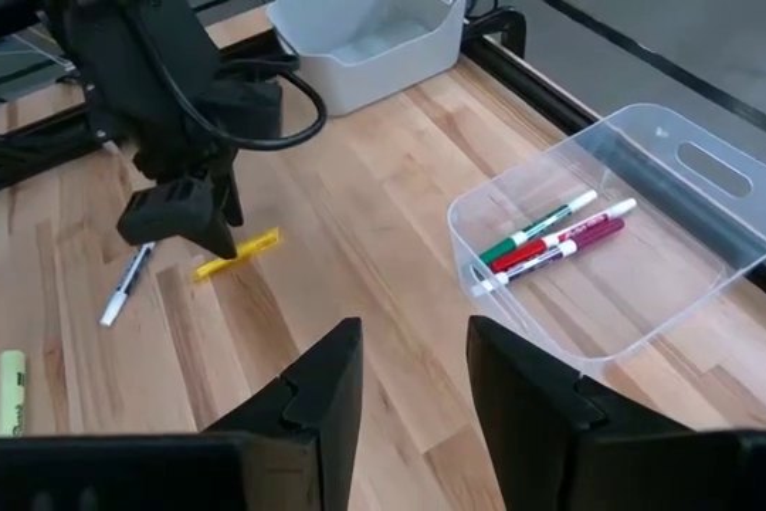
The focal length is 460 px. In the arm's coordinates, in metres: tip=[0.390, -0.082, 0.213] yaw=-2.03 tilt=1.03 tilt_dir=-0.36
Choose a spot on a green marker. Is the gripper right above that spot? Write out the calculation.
Green marker: pixel (529, 233)
Where the gripper would land: (458, 505)
Gap right in the image ≈ 0.079 m
Gap up in the image ≈ 0.191 m
Image right, in the arm's axes = (cos(yaw), sin(yaw)) = (cos(-2.03), sin(-2.03)) = (-0.443, -0.896)
Image up, in the arm's axes = (-sin(yaw), cos(yaw)) = (0.896, -0.443)
Move = gap right × image right + gap up × image up = 0.079 × (-0.443, -0.896) + 0.191 × (0.896, -0.443) = (0.136, -0.155) m
Goal = tip + move = (0.390, -0.082) + (0.136, -0.155) = (0.526, -0.237) m
Length of the move = √(0.136² + (-0.155)²) = 0.206 m
Lined up (within 0.02 m)? 0.206 ≥ 0.02, so no
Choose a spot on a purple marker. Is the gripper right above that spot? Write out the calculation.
Purple marker: pixel (573, 246)
Where the gripper would land: (458, 505)
Gap right in the image ≈ 0.109 m
Gap up in the image ≈ 0.176 m
Image right, in the arm's axes = (cos(yaw), sin(yaw)) = (cos(-2.03), sin(-2.03)) = (-0.443, -0.896)
Image up, in the arm's axes = (-sin(yaw), cos(yaw)) = (0.896, -0.443)
Move = gap right × image right + gap up × image up = 0.109 × (-0.443, -0.896) + 0.176 × (0.896, -0.443) = (0.109, -0.176) m
Goal = tip + move = (0.390, -0.082) + (0.109, -0.176) = (0.499, -0.258) m
Length of the move = √(0.109² + (-0.176)²) = 0.207 m
Lined up (within 0.02 m)? 0.207 ≥ 0.02, so no
